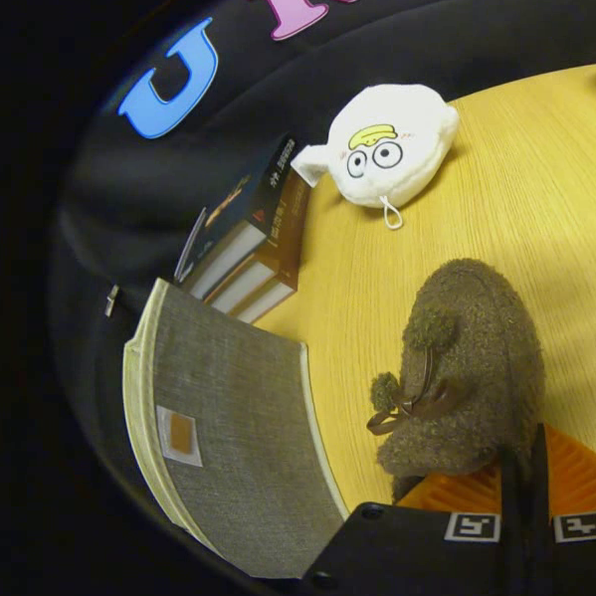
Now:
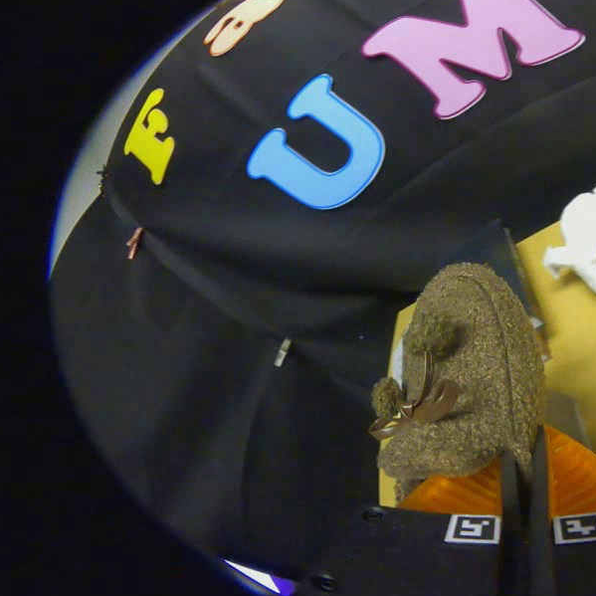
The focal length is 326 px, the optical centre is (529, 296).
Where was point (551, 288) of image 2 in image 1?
[325, 206]
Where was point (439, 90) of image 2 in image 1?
[284, 15]
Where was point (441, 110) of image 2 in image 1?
[277, 33]
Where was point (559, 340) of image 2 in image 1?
[310, 267]
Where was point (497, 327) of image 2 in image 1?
moved
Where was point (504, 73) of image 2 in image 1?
out of view
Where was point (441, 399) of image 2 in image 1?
on the gripper
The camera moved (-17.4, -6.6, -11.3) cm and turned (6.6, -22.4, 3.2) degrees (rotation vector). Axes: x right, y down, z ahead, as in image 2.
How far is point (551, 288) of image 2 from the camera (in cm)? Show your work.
Same point in image 1: (325, 206)
Lens distortion: too large to triangulate
Depth ≈ 61.3 cm
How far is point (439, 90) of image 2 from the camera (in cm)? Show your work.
Same point in image 1: (284, 15)
Lens distortion: too large to triangulate
Depth ≈ 52.1 cm
